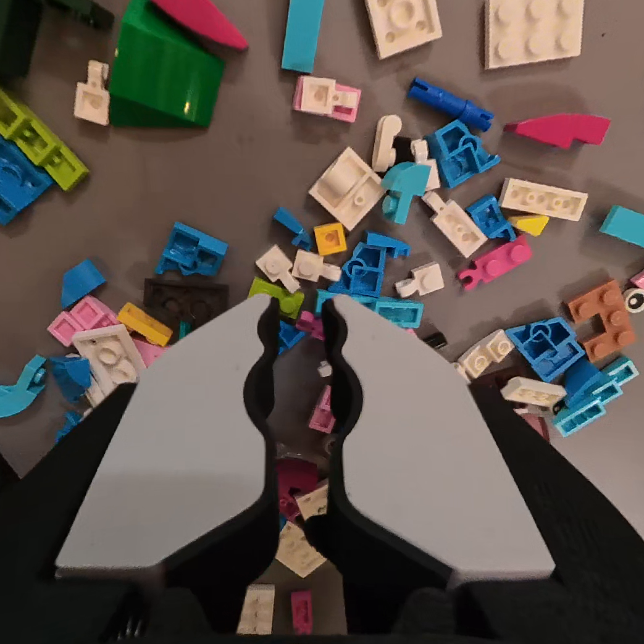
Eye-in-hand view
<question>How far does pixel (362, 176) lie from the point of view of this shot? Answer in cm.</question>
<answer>Approx. 13.9 centimeters.</answer>
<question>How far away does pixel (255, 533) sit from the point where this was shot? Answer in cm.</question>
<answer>Approx. 7.0 centimeters.</answer>
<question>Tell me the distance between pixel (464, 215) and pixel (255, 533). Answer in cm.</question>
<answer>Approx. 10.7 centimeters.</answer>
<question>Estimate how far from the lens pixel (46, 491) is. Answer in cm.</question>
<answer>Approx. 7.2 centimeters.</answer>
